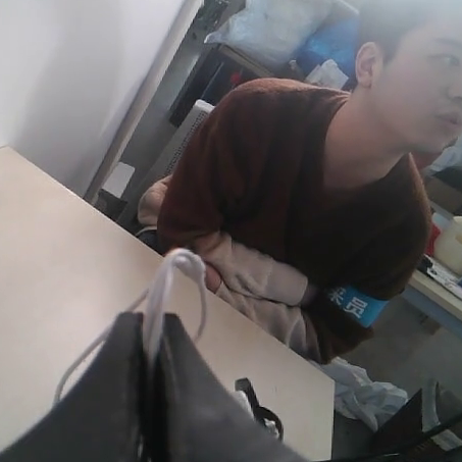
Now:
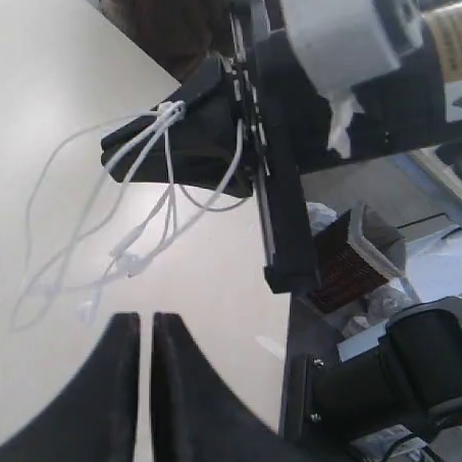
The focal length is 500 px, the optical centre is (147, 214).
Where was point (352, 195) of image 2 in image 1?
[424, 370]
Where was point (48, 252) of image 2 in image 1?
out of view
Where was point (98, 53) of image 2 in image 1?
[112, 260]
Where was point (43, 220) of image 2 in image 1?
hidden
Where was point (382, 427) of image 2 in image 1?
out of view
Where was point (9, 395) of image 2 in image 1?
out of view
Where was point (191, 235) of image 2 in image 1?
hidden
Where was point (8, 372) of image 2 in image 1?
out of view
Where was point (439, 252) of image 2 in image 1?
out of view
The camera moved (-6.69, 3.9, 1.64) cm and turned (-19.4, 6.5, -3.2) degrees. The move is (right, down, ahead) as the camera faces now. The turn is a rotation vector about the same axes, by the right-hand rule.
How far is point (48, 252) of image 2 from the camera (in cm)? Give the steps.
In image 1: out of view, so can't triangulate
Estimated depth ≈ 46.7 cm
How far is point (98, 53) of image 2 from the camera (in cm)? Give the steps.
In image 1: (112, 260)
Lens distortion: small
With the camera's turn undone = (112, 260) rotated by (19.4, -6.5, 3.2) degrees = (54, 83)
Disparity in x = 54 − 98 = -44 px
Pixels from centre = 54 − 147 = -93 px
Depth = (focal length × move right − pixels from centre × move ahead) / disparity = (500 × (-6.69) − (-93) × 1.64) / (-44) = (-3345 − (-152.52)) / (-44) = -3192.48 / (-44) = 72.6 cm
